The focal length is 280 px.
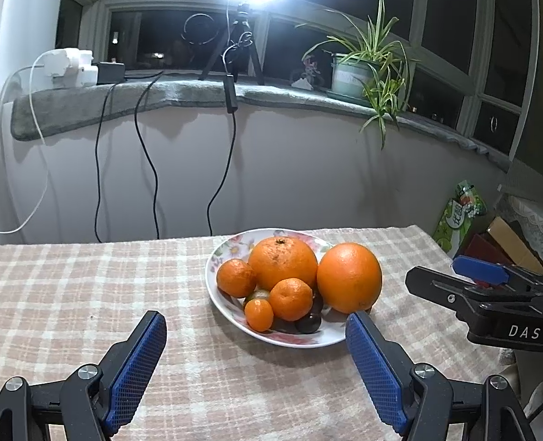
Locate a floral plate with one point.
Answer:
(222, 251)

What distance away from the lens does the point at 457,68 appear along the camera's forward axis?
4.430ft

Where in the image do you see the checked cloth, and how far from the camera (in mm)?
(79,302), 234 mm

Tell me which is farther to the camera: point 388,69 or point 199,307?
point 388,69

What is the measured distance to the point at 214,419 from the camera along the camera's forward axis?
0.554 feet

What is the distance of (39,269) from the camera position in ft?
0.83

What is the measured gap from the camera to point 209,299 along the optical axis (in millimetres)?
280

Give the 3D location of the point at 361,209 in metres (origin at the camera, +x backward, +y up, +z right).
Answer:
(-0.693, 0.029, 0.229)

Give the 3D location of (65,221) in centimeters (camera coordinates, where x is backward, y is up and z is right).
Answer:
(-45.6, 0.5, -41.0)

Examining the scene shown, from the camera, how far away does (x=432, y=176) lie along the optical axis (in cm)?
71.7

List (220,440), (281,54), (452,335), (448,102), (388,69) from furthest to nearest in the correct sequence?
(448,102), (281,54), (388,69), (452,335), (220,440)

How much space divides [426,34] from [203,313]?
5.964 ft

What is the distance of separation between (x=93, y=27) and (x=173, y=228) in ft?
3.12

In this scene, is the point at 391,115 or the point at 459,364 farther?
the point at 391,115

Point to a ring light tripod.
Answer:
(237, 50)

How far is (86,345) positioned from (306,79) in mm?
1144

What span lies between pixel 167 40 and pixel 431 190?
1.16 m

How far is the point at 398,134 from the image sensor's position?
0.61 meters

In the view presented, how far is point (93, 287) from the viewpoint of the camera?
25.5 cm

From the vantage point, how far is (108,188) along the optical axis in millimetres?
463
